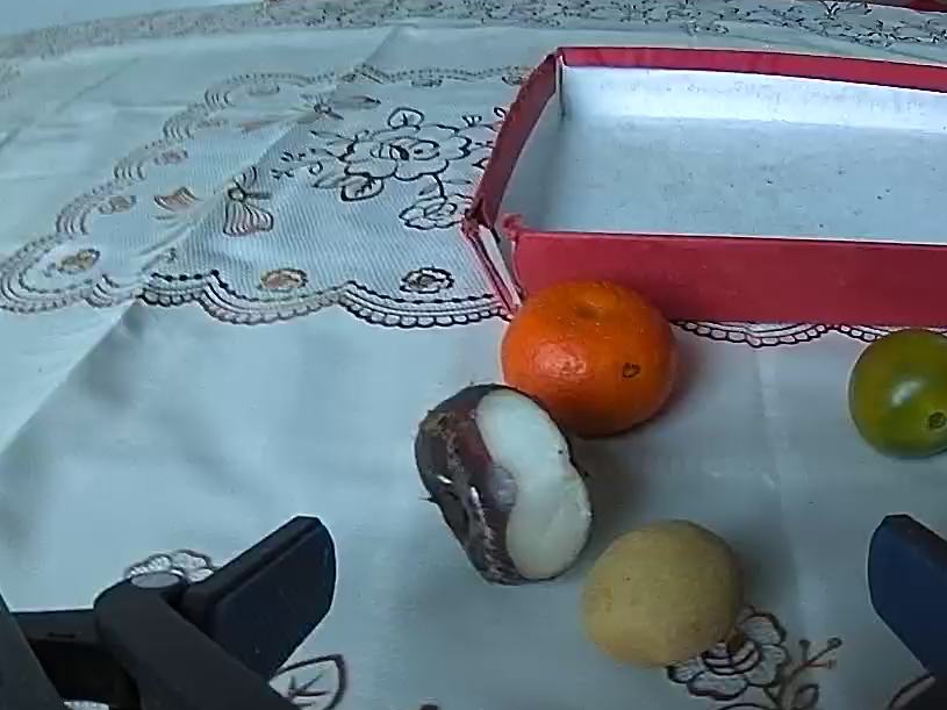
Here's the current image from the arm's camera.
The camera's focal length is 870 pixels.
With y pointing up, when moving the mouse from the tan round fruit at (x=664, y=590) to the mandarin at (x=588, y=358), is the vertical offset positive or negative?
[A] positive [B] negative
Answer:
[A] positive
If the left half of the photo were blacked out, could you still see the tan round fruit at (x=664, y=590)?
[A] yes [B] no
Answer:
[A] yes
